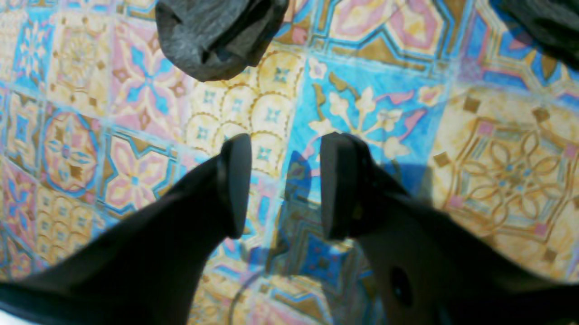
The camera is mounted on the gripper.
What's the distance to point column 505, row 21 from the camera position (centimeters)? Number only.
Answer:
14.7
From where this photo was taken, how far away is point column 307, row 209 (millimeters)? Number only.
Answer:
193
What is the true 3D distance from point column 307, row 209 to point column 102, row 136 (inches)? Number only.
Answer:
8.6
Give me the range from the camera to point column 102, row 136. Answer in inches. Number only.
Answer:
9.6
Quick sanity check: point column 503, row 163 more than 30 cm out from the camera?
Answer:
No
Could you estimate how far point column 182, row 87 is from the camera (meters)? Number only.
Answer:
0.215
